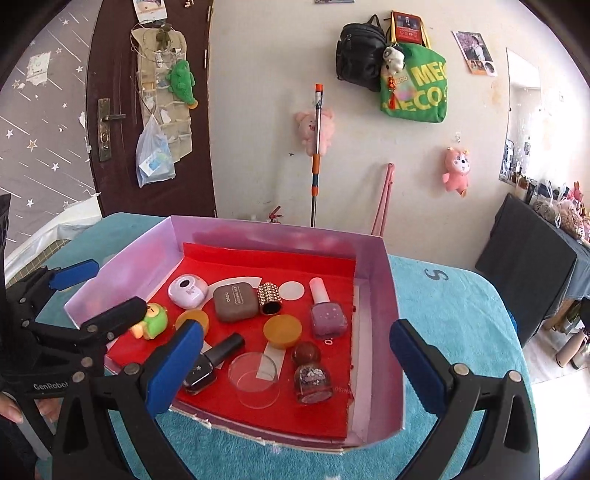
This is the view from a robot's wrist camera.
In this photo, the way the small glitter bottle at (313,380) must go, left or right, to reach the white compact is left.
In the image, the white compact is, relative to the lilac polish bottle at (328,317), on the left.
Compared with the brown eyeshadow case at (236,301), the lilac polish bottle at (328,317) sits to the right in the photo.
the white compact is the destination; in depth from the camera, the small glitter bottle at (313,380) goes farther
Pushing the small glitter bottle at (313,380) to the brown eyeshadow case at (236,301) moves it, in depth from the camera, farther
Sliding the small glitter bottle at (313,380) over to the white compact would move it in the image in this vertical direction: up.
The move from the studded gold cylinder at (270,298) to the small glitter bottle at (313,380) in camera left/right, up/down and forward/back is 0.041 m right, 0.049 m down and 0.082 m back.
